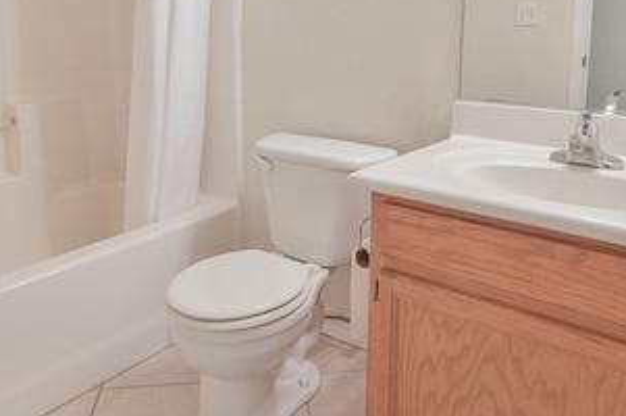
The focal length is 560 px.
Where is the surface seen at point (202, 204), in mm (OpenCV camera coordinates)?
(-414, -24, 2100)

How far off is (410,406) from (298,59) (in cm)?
110

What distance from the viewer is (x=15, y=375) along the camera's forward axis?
1.56 metres

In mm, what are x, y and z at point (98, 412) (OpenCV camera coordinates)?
(-609, 561, 1685)

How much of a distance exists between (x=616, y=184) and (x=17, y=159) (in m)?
2.07

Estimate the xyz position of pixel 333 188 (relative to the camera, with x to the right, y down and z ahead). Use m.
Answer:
(0.06, -0.07, 1.65)

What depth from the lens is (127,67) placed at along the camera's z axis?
2.48 metres

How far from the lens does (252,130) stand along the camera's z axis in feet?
6.70

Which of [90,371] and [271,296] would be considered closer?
[271,296]

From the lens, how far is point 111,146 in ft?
8.33

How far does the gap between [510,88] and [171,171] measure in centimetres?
114

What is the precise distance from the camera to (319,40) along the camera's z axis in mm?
1769

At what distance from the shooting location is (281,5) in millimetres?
1814

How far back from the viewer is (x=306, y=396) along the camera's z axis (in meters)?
1.75

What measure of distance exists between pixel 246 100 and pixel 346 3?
1.80 ft

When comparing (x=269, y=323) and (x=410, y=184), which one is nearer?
(x=410, y=184)

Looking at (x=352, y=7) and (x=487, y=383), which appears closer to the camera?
(x=487, y=383)

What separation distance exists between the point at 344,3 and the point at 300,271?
2.71 feet

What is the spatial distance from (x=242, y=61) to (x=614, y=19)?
3.92 ft

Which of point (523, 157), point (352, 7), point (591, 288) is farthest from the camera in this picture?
point (352, 7)

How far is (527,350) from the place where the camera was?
41.8 inches

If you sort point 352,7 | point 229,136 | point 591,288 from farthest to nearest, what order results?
1. point 229,136
2. point 352,7
3. point 591,288

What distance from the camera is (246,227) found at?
7.15 feet
